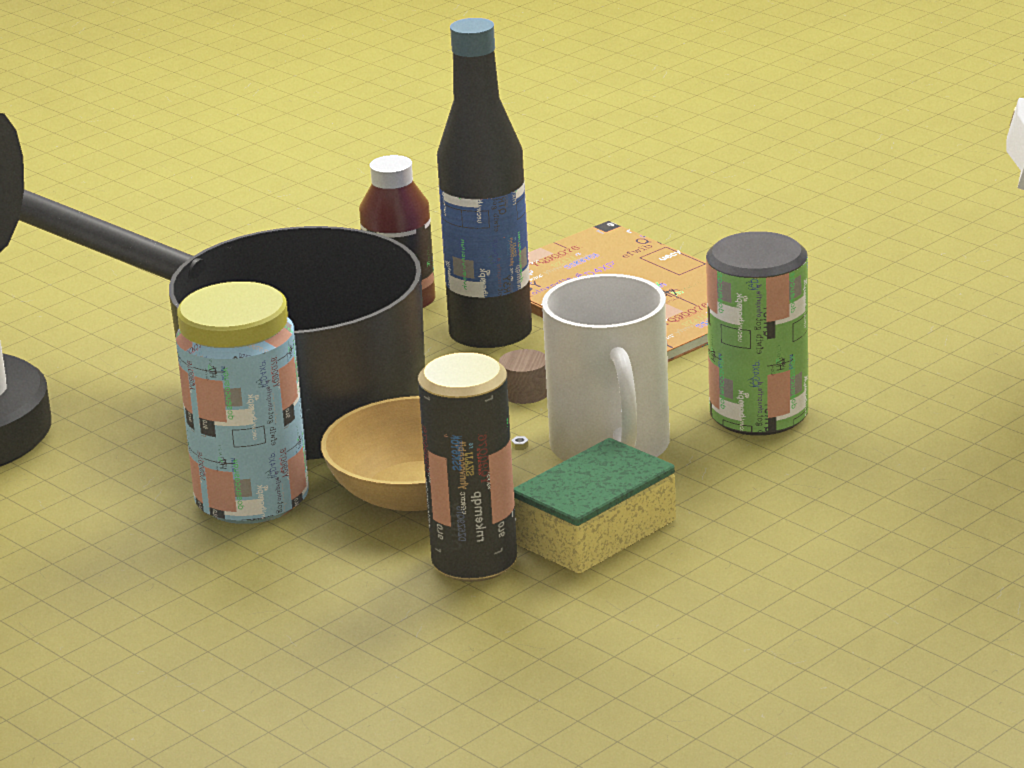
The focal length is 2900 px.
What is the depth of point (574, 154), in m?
2.363
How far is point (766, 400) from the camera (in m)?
1.904
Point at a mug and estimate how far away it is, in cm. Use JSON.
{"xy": [606, 364], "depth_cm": 185.5}
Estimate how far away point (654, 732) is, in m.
1.619
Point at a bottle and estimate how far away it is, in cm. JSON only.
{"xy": [482, 201], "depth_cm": 200.5}
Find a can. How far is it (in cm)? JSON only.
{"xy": [468, 466], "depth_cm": 173.2}
